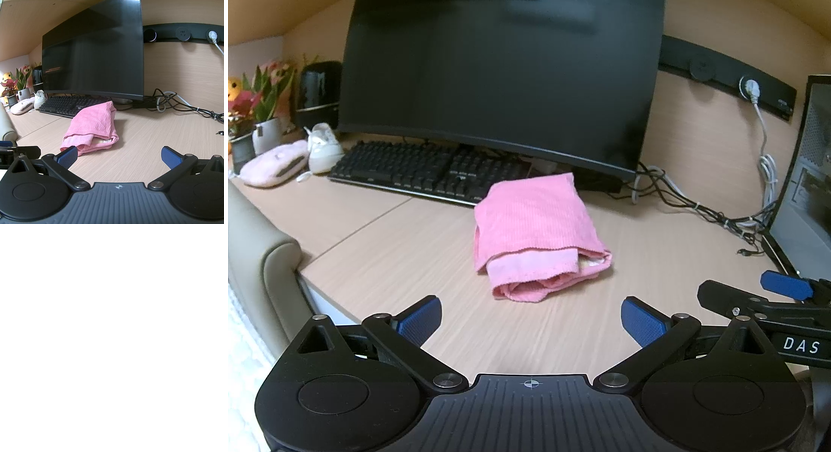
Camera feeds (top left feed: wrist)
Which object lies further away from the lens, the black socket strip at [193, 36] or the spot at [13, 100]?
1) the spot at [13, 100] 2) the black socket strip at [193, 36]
1

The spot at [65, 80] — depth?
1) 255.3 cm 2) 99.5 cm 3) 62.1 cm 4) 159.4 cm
3

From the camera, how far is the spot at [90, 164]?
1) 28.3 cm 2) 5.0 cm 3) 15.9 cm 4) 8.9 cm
1

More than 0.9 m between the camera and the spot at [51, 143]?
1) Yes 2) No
2

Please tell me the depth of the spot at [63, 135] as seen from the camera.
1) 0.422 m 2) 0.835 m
1

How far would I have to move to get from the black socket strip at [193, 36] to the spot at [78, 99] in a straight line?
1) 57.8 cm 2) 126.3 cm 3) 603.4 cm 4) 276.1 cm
1

